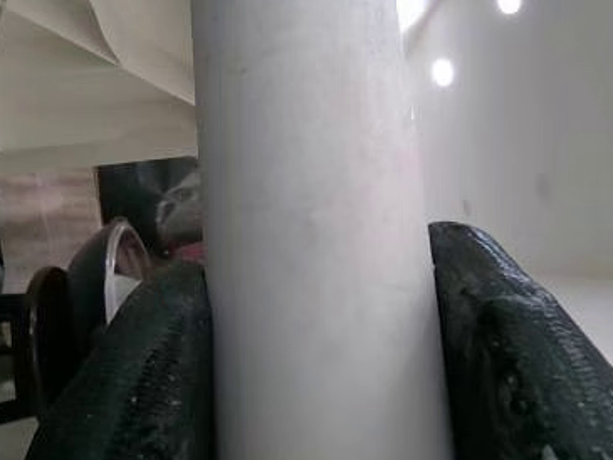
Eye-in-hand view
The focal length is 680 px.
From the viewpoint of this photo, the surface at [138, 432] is 62 millimetres away.
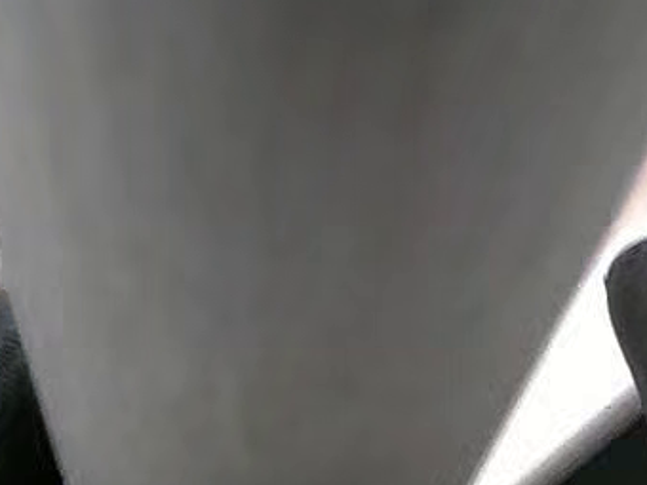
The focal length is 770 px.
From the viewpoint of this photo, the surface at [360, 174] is 44 millimetres away.
